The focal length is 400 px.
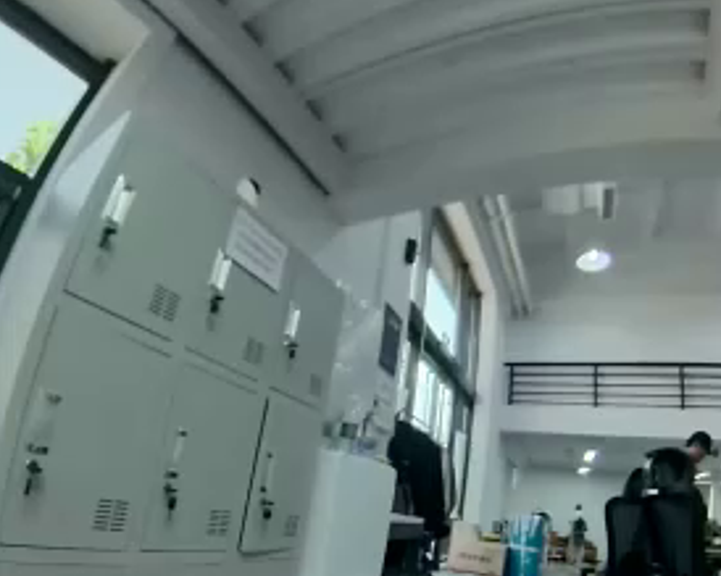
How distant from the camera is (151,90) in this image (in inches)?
54.15

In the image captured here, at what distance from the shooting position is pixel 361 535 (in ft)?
4.179

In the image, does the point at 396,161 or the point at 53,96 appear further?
the point at 396,161

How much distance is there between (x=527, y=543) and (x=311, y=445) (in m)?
4.247

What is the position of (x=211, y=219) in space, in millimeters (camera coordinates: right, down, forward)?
(-358, -179, 962)

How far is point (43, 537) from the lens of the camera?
458 mm

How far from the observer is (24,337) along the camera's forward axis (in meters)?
0.548

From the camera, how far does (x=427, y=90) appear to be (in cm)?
190.6

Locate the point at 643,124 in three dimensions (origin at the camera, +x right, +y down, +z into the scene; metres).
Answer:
(1.202, -0.763, 1.585)

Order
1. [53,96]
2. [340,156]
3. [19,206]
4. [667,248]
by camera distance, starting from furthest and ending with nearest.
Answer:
[667,248], [340,156], [53,96], [19,206]

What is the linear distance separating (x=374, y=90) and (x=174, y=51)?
2.973 feet

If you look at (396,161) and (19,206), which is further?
(396,161)

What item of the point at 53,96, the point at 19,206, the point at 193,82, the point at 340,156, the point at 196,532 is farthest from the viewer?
the point at 340,156

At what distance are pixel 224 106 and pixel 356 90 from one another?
63.1cm

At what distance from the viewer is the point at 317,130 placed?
2120mm

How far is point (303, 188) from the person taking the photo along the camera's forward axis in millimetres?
2144

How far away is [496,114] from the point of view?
1937mm

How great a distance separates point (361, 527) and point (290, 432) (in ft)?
1.776

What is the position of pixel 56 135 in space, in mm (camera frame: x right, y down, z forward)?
(-1094, -640, 1282)

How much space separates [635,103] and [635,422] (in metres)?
5.381

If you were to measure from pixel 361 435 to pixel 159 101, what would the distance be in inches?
58.57

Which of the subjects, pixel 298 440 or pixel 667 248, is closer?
pixel 298 440

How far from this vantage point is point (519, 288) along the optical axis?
654.6 centimetres
